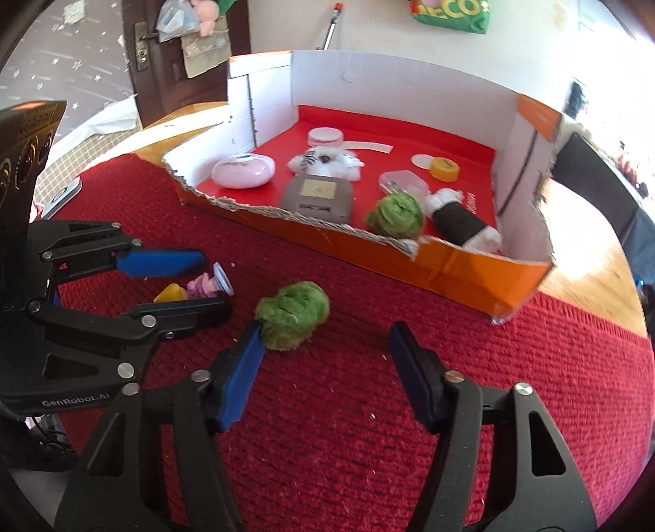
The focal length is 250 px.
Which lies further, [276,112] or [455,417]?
[276,112]

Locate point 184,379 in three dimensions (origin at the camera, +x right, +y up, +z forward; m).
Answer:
(-0.048, -0.038, 0.071)

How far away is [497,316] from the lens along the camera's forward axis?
0.414ft

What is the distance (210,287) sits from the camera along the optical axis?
5.33 inches

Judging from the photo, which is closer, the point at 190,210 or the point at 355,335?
the point at 355,335

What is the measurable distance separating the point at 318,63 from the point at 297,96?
5.2 cm

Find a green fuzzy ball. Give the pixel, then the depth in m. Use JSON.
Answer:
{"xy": [293, 313], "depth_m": 0.106}

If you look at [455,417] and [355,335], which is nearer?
[455,417]

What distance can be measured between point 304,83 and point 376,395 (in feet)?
1.053

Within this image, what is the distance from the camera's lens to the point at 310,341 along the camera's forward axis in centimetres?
12.5

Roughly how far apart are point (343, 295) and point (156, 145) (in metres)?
0.393

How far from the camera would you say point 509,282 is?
9.5 cm

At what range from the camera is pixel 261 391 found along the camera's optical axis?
0.108 meters

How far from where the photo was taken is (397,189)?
0.617ft

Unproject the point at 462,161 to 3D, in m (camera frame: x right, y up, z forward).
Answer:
(0.160, 0.124, 0.243)

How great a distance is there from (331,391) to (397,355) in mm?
35

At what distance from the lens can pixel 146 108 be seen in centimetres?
90.0

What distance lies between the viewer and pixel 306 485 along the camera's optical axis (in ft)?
0.264
